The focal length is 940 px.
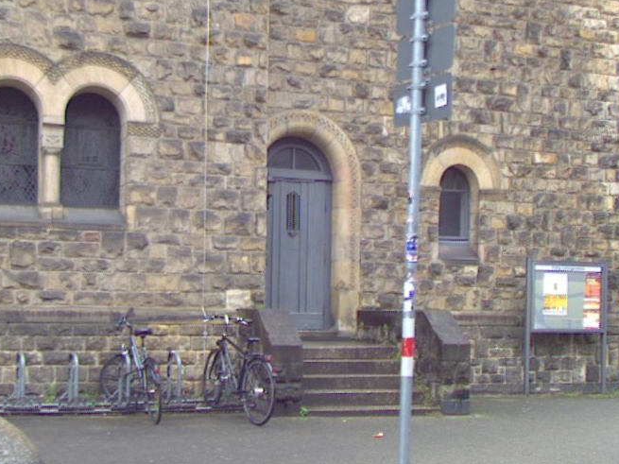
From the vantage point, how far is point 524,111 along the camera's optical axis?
15122mm

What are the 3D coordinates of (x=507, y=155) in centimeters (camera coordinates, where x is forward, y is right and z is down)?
(1496, 296, -109)

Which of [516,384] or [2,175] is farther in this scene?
[516,384]

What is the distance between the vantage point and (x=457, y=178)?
14.9 m

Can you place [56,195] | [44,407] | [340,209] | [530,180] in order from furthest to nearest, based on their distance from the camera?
[530,180] > [340,209] > [56,195] > [44,407]

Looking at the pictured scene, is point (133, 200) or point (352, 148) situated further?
point (352, 148)

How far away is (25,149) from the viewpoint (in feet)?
37.2

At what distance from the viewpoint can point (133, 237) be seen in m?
11.4

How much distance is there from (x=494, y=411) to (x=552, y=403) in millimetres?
1307

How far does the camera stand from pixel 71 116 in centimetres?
1162

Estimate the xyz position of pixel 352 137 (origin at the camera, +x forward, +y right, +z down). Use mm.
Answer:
(13838, 583, -1296)

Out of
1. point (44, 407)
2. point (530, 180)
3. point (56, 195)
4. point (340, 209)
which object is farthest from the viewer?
point (530, 180)

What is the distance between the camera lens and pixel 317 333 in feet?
44.2

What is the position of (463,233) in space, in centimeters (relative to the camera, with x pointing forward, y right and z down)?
(1490, 232, 5)

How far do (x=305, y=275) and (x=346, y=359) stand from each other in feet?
6.78

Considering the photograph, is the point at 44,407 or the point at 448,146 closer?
the point at 44,407

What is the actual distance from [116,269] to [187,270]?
0.91m

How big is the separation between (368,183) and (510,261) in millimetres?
2648

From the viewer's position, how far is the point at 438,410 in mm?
11582

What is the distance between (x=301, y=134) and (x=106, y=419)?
555 centimetres

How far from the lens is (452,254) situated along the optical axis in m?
14.5

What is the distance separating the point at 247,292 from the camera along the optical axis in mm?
11983

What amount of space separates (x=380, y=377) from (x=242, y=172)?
10.00 feet
